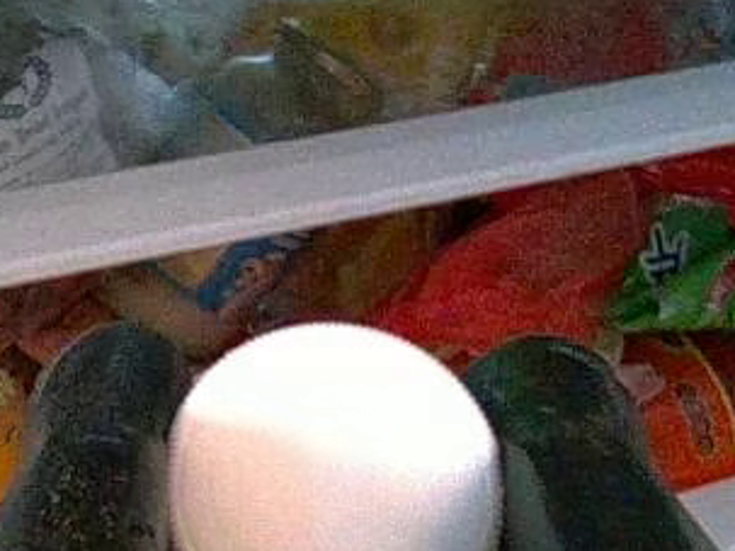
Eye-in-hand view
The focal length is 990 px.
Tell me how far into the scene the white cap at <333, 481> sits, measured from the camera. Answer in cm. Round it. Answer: Somewhere near 8 cm.
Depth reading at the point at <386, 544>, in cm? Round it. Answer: Depth: 8 cm.
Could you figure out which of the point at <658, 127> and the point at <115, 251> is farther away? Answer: The point at <658, 127>, I'd say.
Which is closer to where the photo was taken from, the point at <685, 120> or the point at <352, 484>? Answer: The closer one is the point at <352, 484>.
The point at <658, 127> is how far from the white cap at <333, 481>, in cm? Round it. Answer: Around 35 cm, point to point.
